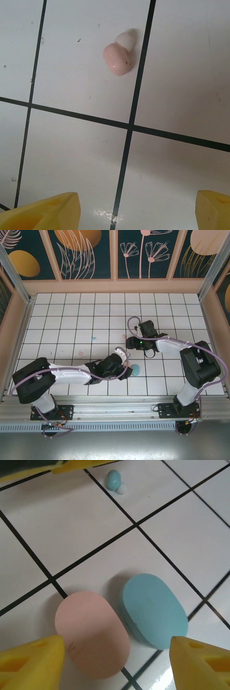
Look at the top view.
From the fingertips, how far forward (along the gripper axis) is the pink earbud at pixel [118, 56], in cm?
Moving straight along its axis, the tool tip reaches the level of the pink earbud at pixel [118, 56] after 7 cm.
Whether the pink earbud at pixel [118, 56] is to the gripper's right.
No
